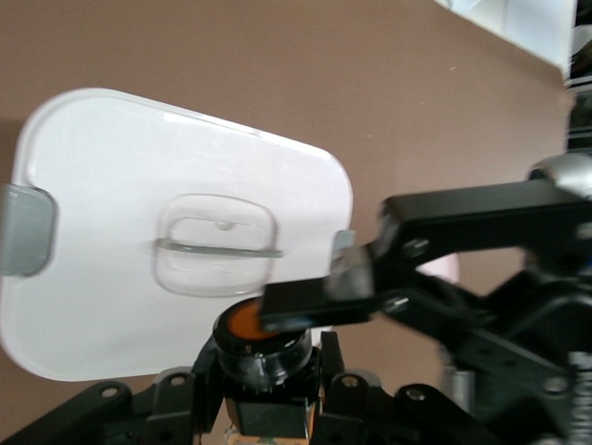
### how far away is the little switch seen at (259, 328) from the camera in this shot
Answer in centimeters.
Around 12.5 centimeters

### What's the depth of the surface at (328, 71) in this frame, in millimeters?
Around 599 millimeters

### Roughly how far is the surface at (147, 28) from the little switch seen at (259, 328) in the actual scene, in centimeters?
Around 44.7 centimeters

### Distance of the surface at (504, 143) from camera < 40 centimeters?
No

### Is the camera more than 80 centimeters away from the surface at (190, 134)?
No

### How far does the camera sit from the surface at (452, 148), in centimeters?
Around 80.6 centimeters

